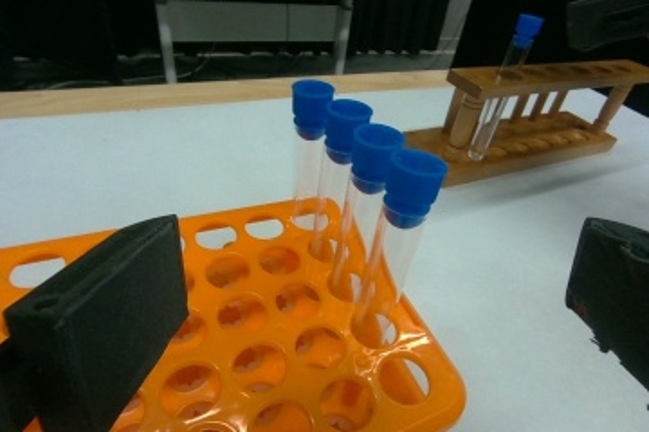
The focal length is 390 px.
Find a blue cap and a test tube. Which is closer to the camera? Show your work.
Blue cap: at (310, 92), depth ≈ 14.7 cm
Test tube: at (419, 168), depth ≈ 11.1 cm
Comparison: 11.1 < 14.7
Answer: test tube
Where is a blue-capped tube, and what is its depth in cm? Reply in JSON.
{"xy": [379, 139], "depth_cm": 12.8}
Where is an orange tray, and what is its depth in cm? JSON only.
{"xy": [265, 368], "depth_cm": 14.0}
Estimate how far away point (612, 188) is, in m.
0.36
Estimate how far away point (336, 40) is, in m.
1.80
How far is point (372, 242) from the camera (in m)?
0.13
